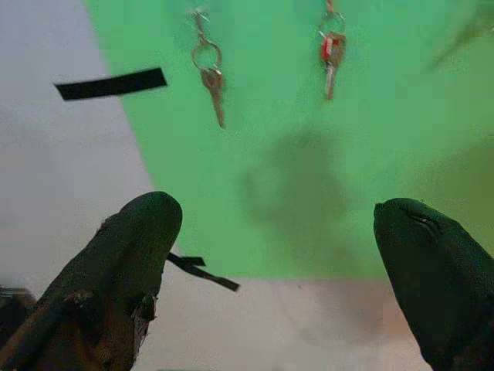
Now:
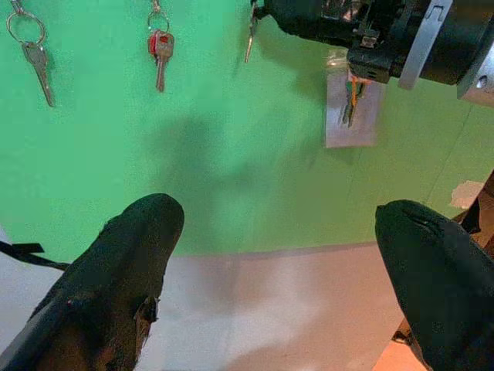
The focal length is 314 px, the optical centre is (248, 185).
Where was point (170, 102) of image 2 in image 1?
[339, 112]
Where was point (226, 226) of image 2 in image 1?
hidden
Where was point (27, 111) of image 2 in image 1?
[201, 134]
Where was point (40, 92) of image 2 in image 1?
[213, 115]
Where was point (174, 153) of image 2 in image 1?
[338, 168]
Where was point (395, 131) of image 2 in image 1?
out of view
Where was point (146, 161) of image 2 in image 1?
[308, 177]
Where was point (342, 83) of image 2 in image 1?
out of view
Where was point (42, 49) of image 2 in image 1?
[218, 72]
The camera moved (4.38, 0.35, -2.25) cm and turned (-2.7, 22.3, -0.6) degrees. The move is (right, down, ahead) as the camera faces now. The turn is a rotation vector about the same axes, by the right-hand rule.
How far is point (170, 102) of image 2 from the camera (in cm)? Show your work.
Match in image 1: (339, 112)
Lens distortion: small
Without the rotation = (339, 112) rotated by (2.7, -22.3, 0.6) degrees = (215, 99)
Shift in x = 215 - 170 = 45 px
Pixels from centre = 215 - 248 = -33 px
Depth = (focal length * move right - pixels from centre * move ahead) / shift = (314 * 4.38 - (-33) * (-2.25)) / 45 = (1375.32 - 74.25) / 45 = 1301.07 / 45 = 28.9 cm
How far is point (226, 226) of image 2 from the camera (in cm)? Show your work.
Match in image 1: hidden, so can't triangulate
Depth by eye ≈ 39.0 cm
